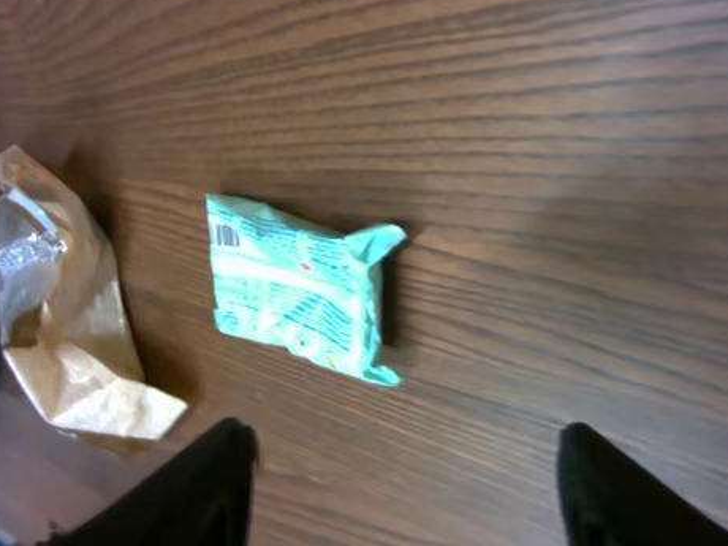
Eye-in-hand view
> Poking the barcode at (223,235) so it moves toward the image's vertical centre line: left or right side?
Left
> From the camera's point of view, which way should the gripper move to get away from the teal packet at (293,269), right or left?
Right
